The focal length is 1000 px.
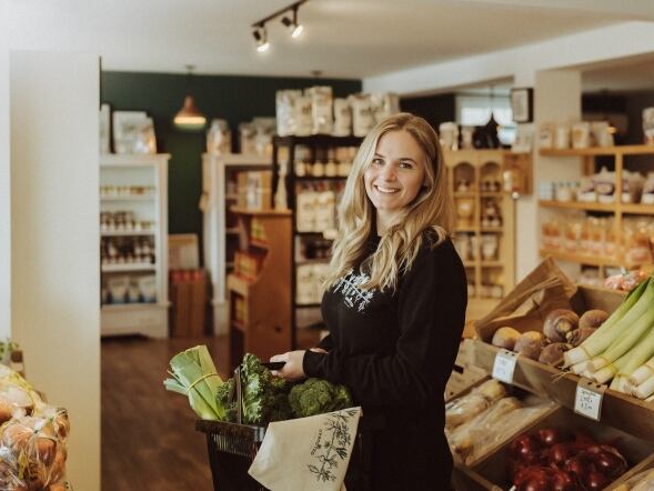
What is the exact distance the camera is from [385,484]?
90.5 inches

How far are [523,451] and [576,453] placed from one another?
172mm

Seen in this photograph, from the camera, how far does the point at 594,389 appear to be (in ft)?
9.26

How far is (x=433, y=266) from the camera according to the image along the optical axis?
2219 millimetres

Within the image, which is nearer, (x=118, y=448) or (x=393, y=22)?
(x=118, y=448)

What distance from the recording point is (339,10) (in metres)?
6.66

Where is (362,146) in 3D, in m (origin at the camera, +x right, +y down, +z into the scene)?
(0.09, -0.24, 2.42)

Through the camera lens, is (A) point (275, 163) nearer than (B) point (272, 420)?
No

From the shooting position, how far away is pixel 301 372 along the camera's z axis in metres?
2.35

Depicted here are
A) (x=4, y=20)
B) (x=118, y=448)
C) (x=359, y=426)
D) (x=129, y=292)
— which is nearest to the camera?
(x=359, y=426)

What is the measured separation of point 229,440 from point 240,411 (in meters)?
0.07

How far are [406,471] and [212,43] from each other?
21.8 feet

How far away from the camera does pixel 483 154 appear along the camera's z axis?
8.37 metres

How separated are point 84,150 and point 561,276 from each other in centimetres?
213

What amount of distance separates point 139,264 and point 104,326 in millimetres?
710

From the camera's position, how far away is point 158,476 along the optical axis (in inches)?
217

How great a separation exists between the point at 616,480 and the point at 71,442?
104 inches

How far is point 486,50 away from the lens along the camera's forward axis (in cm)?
874

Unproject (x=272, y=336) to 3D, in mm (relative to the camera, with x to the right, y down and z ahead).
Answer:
(-411, 684, 7599)

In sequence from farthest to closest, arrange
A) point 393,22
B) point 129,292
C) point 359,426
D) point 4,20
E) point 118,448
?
point 129,292 > point 393,22 > point 118,448 > point 4,20 > point 359,426

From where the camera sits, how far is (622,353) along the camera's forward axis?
116 inches

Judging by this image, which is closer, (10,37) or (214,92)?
(10,37)

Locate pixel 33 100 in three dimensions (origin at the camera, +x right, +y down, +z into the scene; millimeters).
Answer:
(-1254, -620, 4329)
